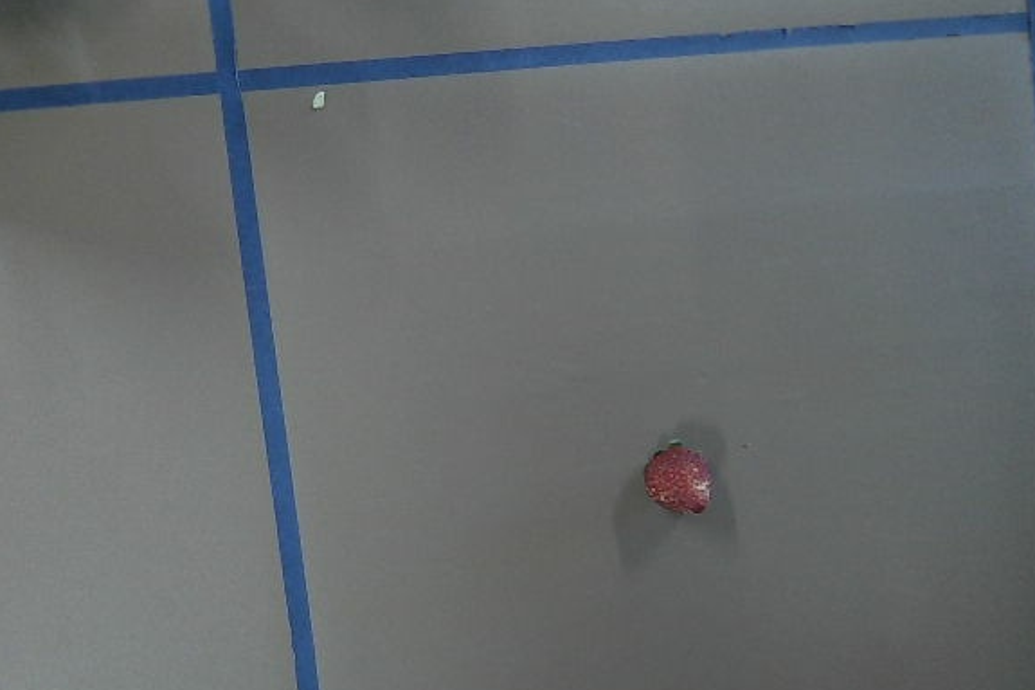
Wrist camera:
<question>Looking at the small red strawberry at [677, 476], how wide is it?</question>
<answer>About 29 mm, judging by the image.</answer>
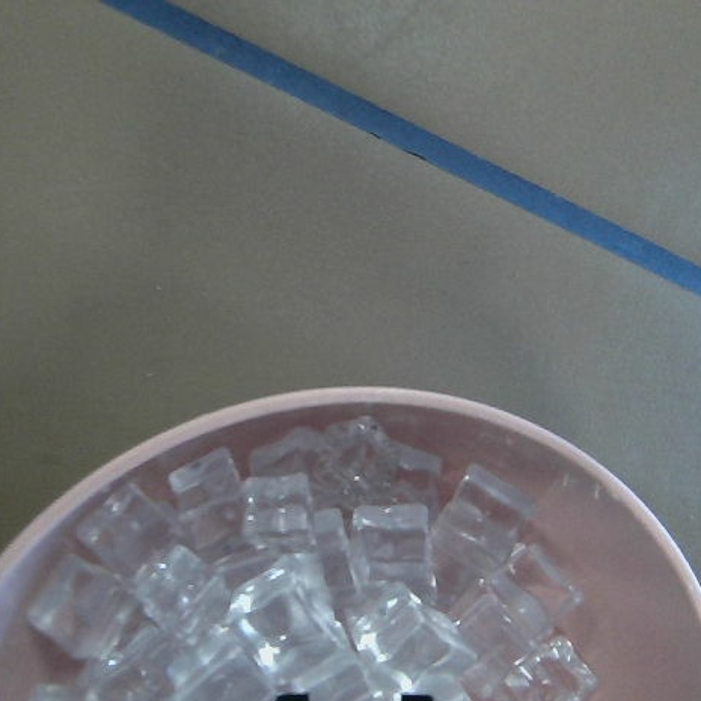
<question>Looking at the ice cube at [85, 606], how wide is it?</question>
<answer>About 26 mm, judging by the image.</answer>
